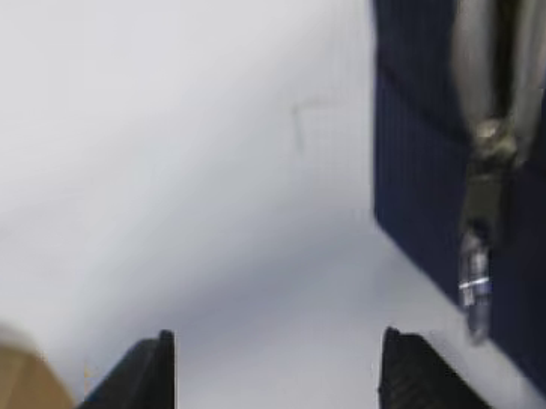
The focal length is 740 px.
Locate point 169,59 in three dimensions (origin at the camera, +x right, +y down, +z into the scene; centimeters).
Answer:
(-5.4, -7.5, 38.7)

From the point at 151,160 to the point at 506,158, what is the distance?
204 millimetres

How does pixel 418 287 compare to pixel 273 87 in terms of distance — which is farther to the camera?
pixel 273 87

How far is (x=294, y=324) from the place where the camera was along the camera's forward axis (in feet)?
0.841

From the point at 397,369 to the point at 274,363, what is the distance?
0.148m

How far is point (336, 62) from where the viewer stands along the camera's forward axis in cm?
35.9

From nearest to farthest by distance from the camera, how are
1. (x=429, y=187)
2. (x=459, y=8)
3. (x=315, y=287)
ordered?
(x=459, y=8)
(x=429, y=187)
(x=315, y=287)

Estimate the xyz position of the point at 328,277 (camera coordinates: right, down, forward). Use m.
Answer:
(0.020, 0.027, 0.267)

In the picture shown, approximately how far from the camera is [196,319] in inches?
10.46

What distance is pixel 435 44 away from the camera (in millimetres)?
155

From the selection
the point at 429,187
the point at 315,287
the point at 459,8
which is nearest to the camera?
the point at 459,8

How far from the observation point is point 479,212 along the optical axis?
0.565 ft

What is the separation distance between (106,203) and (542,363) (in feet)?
0.635

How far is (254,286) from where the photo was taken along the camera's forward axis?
0.271 meters

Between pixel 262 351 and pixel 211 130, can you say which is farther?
pixel 211 130

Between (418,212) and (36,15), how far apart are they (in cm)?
32.1

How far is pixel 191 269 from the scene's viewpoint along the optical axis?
11.10 inches

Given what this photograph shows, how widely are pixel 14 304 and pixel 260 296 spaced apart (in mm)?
98

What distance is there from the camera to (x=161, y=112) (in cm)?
35.6

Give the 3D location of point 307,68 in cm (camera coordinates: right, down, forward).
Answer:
(1.7, -6.6, 35.9)

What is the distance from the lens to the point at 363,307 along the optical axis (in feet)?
0.836

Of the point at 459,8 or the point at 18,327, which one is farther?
the point at 18,327

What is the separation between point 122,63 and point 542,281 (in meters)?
0.278
